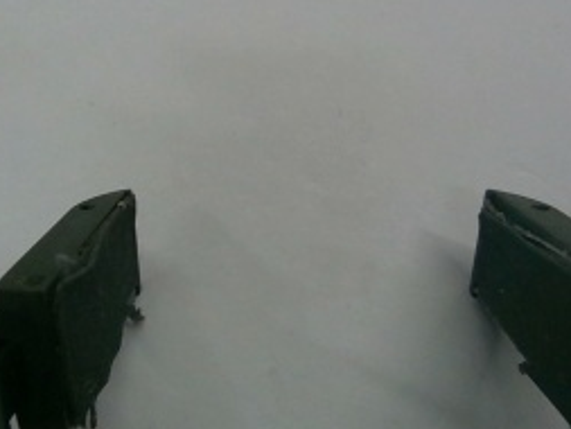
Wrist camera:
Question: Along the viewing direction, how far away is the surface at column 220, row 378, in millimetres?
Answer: 106

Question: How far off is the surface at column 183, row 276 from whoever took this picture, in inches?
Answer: 4.5

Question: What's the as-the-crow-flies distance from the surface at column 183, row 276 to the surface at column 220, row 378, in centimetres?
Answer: 2.4

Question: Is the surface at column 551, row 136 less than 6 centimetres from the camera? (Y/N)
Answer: N

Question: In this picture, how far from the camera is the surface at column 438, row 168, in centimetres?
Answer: 13.1

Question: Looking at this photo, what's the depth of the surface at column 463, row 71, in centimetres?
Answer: 14.6

